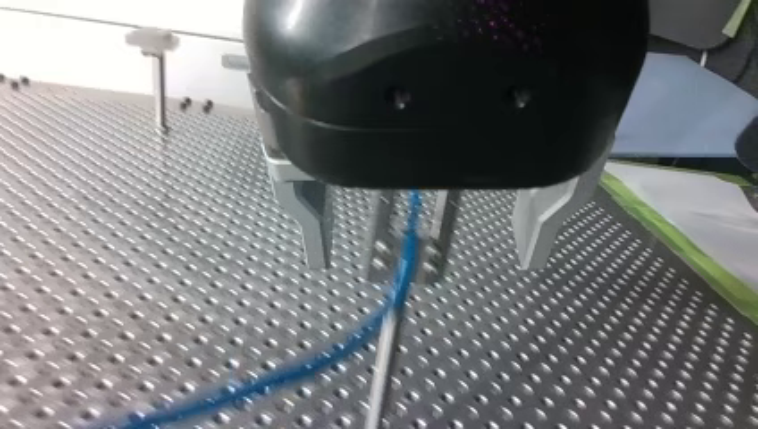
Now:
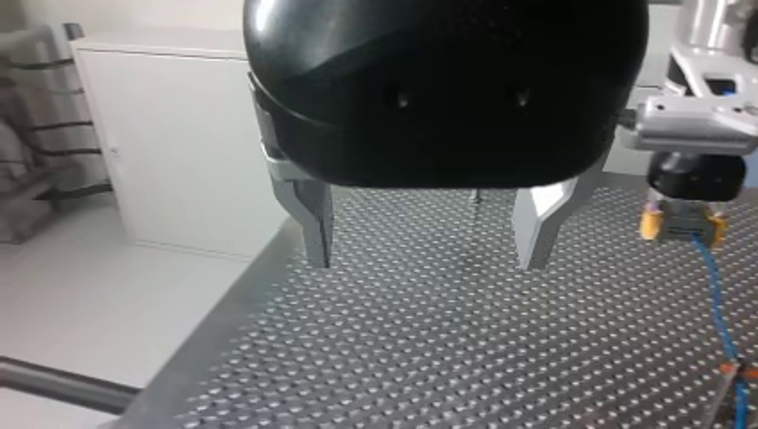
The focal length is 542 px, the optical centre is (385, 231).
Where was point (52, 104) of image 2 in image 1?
out of view
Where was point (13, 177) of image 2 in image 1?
out of view
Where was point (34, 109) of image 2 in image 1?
out of view
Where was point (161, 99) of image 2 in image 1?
out of view
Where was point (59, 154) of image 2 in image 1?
out of view
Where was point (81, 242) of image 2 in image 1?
out of view
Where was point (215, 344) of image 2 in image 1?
out of view
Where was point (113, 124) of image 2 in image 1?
out of view
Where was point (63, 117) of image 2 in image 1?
out of view
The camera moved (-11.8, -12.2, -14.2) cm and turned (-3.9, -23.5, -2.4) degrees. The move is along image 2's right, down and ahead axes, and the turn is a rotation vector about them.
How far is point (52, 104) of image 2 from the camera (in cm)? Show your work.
In image 1: out of view, so can't triangulate
Depth by eye ≈ 202.4 cm
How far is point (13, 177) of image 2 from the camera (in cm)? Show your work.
In image 1: out of view, so can't triangulate
Depth by eye ≈ 203.4 cm
